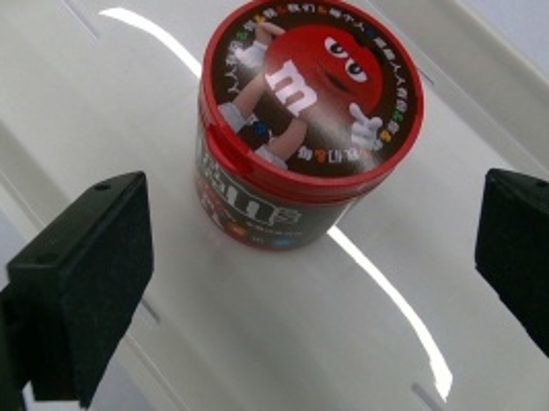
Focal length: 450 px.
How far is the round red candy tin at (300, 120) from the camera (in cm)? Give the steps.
Actual size ~ 6.2 cm
Edges: (201, 116), (420, 127)
Size in pixels = sqrt((420 - 201)**2 + (127 - 116)**2) = 219 px
Depth = focal length * actual size / size in pixels = 450 * 6.2 / 219 = 12.7 cm
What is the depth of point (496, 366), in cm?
18.1
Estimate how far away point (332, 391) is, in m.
0.17
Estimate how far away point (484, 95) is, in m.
0.23
